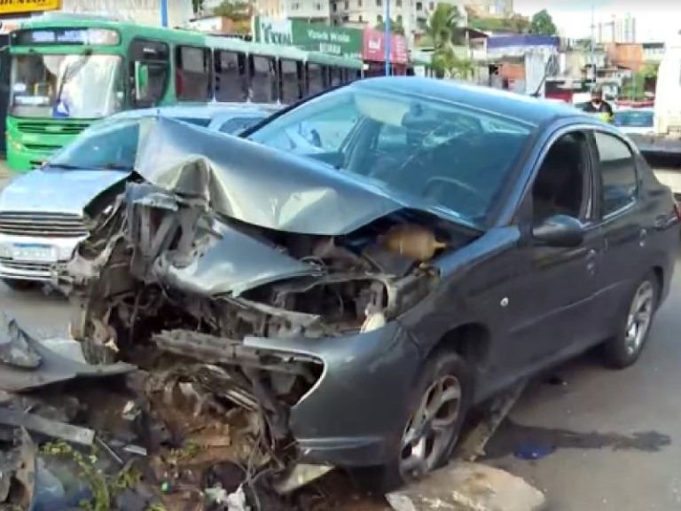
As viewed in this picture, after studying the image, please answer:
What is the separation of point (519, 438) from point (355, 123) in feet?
6.91

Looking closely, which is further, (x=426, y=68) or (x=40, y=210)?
(x=426, y=68)

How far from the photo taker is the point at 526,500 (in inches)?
192

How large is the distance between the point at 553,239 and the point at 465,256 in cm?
76

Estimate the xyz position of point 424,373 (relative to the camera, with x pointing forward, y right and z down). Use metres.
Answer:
(4.66, 0.39, 0.54)

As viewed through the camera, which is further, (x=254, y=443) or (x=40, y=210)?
(x=40, y=210)

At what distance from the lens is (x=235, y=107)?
1320 centimetres

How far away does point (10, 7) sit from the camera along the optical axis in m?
30.0

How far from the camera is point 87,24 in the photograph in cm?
1692

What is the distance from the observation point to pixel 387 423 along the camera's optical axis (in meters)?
4.48

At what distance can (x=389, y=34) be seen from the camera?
5000 cm

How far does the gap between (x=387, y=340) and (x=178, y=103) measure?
14156 mm

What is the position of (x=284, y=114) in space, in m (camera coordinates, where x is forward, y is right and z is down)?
(6.57, -0.37, -0.91)

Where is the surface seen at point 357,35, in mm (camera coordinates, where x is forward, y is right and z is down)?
(50344, 861, -10930)

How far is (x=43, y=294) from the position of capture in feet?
32.0

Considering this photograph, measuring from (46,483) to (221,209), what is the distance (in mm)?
1512

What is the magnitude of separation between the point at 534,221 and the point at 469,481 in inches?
57.8

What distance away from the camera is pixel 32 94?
691 inches

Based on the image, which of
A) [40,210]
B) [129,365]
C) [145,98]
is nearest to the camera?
[129,365]

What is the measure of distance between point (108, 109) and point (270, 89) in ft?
19.1

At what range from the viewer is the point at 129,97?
16.8 metres

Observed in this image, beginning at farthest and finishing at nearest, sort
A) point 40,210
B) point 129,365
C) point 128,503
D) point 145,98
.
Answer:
1. point 145,98
2. point 40,210
3. point 129,365
4. point 128,503

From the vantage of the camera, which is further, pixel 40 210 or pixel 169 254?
pixel 40 210
